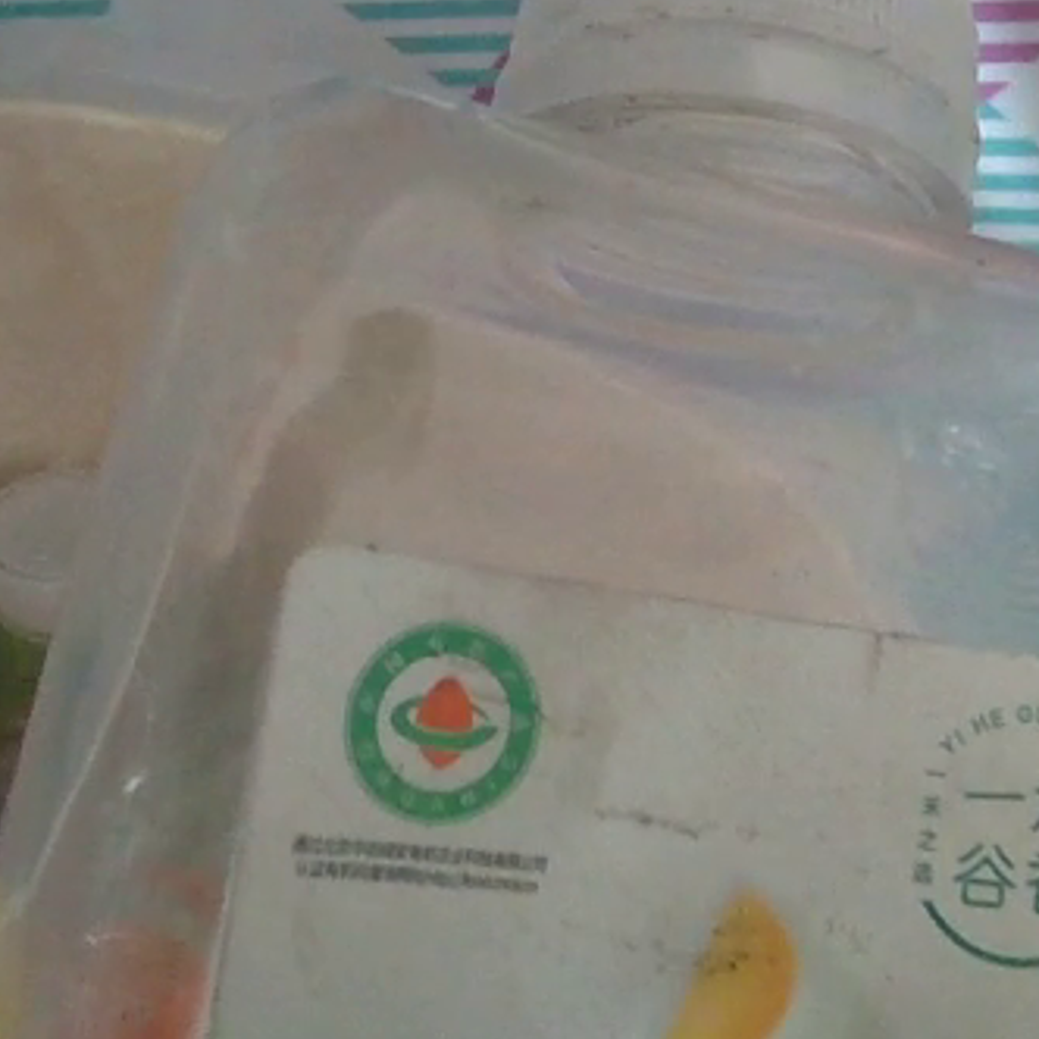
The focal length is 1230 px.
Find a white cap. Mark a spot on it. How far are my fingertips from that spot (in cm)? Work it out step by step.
Where the fingertips would meet: pixel (628, 938), depth ≈ 9.3 cm
White cap: pixel (32, 517), depth ≈ 25.5 cm
Ahead = object depth − fingertip depth = 25.5 − 9.3 = 16.2 cm
Right of the fingertips ≈ -12.3 cm
Down from the fingertips ≈ -2.6 cm
Distance = √(ahead² + right² + down²) = √(16.2² + (-12.3)² + (-2.6)²) = 20.5 cm
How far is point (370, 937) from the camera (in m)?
0.072
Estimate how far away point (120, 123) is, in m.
0.187
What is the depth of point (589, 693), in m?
0.078
